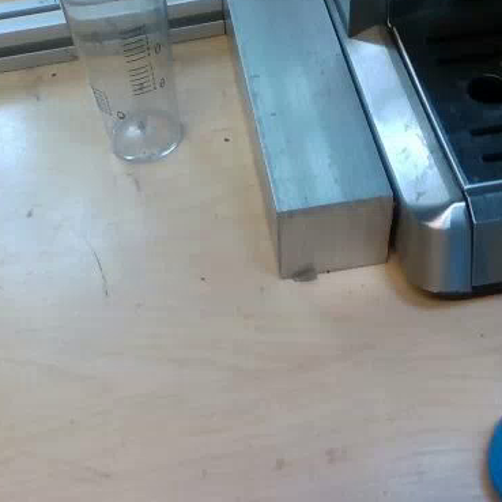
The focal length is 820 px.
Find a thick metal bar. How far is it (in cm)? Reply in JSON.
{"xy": [320, 168], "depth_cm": 36.6}
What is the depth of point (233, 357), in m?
0.37
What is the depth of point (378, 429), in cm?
34.1
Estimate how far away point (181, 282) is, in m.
0.40
